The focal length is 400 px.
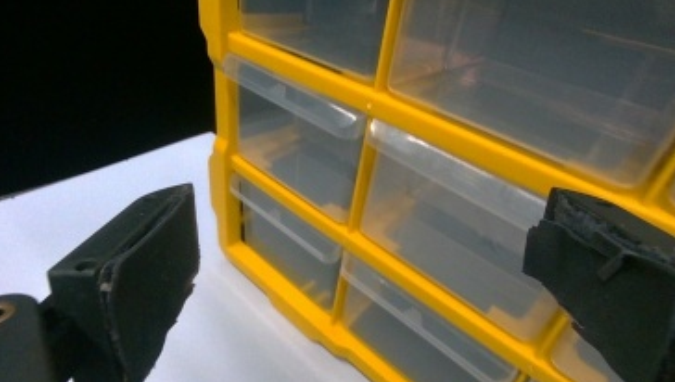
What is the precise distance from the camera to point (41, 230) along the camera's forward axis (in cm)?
38.5

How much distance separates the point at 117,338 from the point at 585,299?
85 millimetres

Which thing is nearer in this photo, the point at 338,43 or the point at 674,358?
the point at 674,358

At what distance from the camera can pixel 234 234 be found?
364mm

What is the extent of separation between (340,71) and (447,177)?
8.3 centimetres

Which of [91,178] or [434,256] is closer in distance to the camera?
[434,256]

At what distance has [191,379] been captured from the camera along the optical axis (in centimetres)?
29.1

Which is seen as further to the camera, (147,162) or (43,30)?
(43,30)

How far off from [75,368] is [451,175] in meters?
0.160

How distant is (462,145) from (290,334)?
22.3cm

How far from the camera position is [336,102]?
0.224m

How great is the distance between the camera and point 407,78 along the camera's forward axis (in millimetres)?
194

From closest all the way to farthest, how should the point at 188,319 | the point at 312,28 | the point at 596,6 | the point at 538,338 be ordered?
the point at 596,6, the point at 538,338, the point at 312,28, the point at 188,319

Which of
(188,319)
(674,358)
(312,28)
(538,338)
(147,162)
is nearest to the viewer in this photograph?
(674,358)

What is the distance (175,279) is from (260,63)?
0.198 meters

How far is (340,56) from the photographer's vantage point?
0.709 ft

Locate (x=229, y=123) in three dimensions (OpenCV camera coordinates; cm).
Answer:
(-8.1, -5.1, 29.9)

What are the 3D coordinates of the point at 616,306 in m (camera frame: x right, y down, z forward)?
(0.049, 0.020, 0.072)

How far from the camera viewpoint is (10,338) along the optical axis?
54 millimetres

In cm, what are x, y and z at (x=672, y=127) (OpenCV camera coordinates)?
(11.3, -2.2, 13.8)

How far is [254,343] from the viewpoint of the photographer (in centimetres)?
31.9

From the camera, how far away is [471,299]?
0.714 feet

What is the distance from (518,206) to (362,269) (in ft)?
0.371
